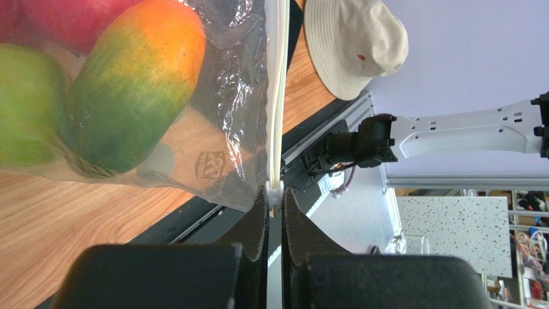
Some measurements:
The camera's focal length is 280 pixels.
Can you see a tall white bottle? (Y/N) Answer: N
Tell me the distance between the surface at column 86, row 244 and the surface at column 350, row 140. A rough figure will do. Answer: approximately 44 cm
